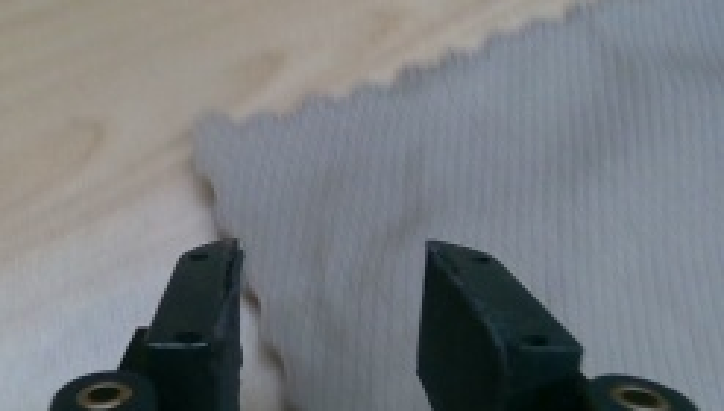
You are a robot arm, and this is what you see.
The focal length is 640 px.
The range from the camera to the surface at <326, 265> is 14.2 cm.
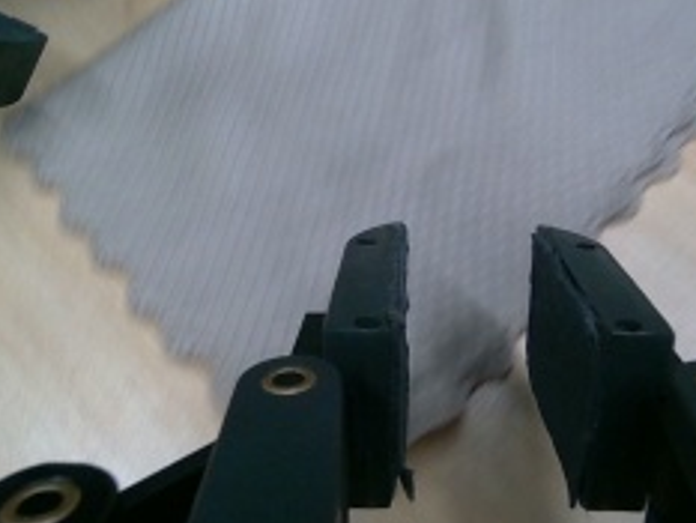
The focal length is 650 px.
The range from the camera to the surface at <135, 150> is 15.4 cm.
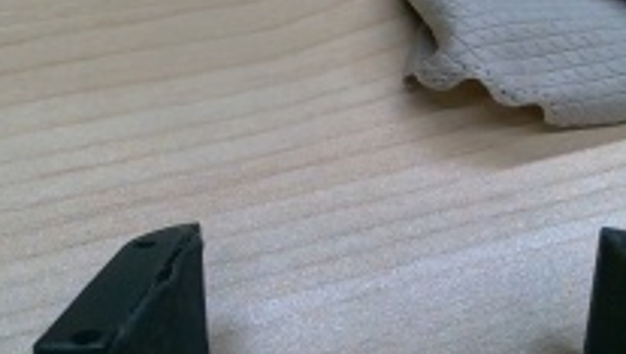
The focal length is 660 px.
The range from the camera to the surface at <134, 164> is 12.7 cm.
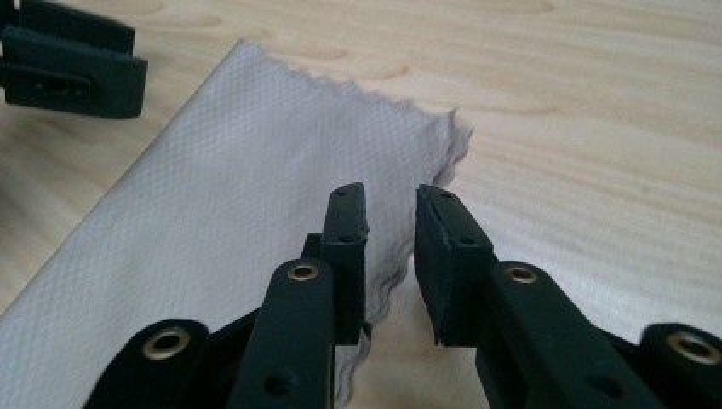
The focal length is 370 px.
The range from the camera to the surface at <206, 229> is 14.3 cm.
